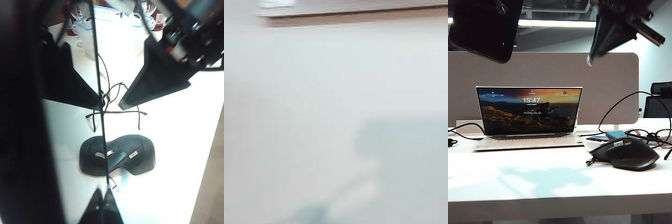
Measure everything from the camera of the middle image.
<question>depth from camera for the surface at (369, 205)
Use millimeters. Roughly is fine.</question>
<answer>313</answer>
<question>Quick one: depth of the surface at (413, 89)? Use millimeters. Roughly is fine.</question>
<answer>320</answer>
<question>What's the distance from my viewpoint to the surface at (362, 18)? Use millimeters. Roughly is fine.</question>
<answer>360</answer>
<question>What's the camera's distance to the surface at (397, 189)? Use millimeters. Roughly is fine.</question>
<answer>305</answer>
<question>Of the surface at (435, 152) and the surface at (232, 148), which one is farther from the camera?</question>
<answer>surface at (232, 148)</answer>
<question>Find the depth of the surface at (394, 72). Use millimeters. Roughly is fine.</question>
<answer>331</answer>
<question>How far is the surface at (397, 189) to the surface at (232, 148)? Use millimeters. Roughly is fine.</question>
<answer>145</answer>
